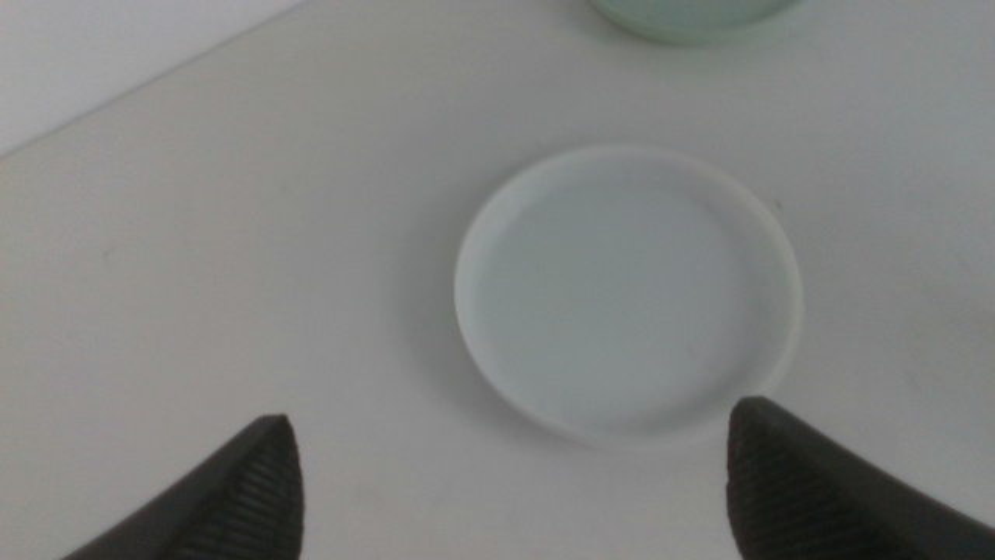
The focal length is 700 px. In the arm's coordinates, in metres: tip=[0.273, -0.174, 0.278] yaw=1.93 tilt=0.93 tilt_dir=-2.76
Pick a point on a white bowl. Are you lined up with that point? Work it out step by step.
White bowl: at (630, 280)
Where the gripper would land, going straight down: below the picture
Gap right in the picture ≈ 0.063 m
Gap up in the picture ≈ 0.174 m
Picture right, in the arm's axes = (cos(yaw), sin(yaw)) = (cos(1.93), sin(1.93)) = (-0.352, 0.936)
Picture up, in the arm's axes = (-sin(yaw), cos(yaw)) = (-0.936, -0.352)
Move = gap right * picture right + gap up * picture up = 0.063 * (-0.352, 0.936) + 0.174 * (-0.936, -0.352) = (-0.185, -0.002) m
Goal = tip + move = (0.273, -0.174) + (-0.185, -0.002) = (0.088, -0.176) m
Distance to move = sqrt((-0.185)^2 + (-0.002)^2) = 0.185 m
Lined up (within 0.02 m)? 0.185 >= 0.02, so no
